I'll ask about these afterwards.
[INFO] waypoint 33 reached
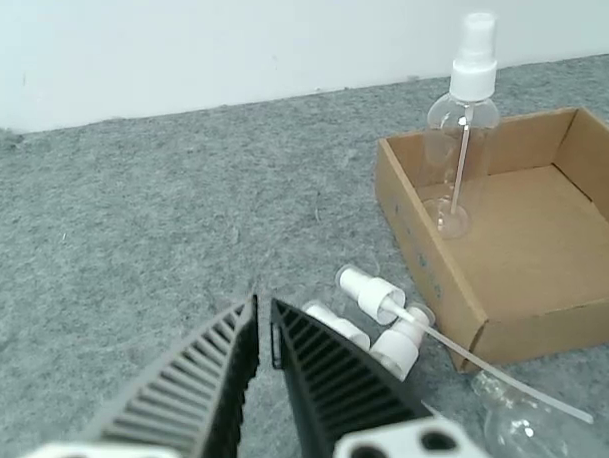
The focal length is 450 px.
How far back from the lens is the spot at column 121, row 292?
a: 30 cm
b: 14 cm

a

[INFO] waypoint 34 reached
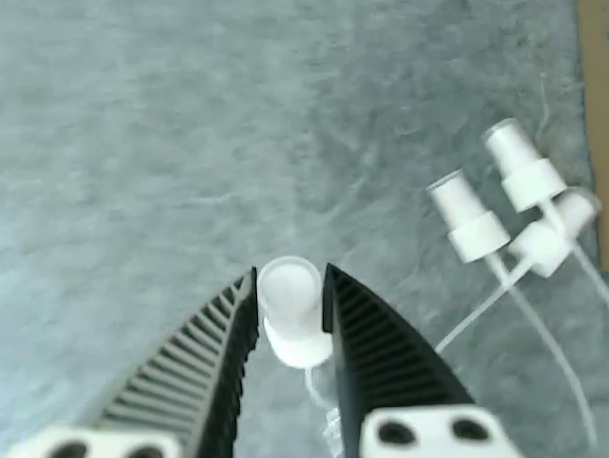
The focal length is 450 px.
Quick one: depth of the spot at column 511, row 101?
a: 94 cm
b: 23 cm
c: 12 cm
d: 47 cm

b

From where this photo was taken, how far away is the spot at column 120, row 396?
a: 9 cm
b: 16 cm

a

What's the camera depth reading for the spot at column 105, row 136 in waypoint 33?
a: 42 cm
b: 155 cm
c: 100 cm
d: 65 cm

a

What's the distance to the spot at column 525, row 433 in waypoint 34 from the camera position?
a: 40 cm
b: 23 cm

b

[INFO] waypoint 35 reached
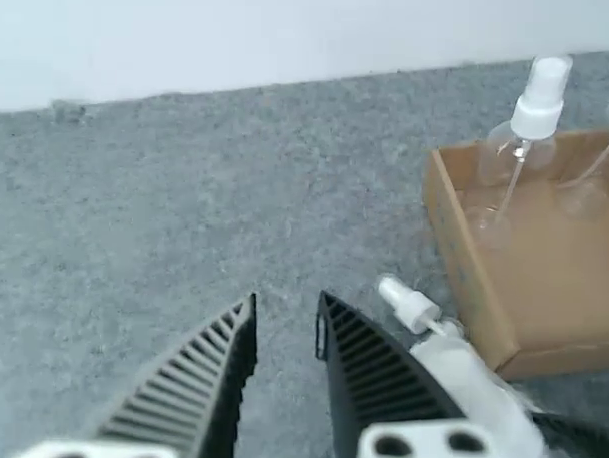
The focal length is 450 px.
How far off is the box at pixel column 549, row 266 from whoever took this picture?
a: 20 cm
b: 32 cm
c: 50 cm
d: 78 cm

b

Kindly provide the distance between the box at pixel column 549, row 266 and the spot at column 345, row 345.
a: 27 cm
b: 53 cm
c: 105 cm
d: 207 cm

a

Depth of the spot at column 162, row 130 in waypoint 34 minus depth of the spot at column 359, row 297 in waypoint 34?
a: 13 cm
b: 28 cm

a

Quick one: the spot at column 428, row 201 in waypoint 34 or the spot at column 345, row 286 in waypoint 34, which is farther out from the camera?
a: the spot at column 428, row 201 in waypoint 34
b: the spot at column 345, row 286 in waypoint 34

a

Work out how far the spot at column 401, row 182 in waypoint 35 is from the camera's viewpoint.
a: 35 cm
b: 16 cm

a

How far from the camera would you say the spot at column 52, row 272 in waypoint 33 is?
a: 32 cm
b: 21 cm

a

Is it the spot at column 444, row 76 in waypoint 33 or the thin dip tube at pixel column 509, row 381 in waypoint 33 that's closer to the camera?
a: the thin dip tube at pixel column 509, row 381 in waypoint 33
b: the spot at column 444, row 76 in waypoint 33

a

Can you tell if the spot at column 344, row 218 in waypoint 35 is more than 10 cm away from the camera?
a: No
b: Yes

b

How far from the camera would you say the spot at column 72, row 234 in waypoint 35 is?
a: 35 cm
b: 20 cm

a

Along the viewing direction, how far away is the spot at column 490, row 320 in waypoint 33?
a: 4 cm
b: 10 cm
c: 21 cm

c

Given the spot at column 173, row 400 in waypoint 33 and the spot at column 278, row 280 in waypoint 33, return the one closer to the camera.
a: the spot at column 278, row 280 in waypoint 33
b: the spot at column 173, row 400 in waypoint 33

b

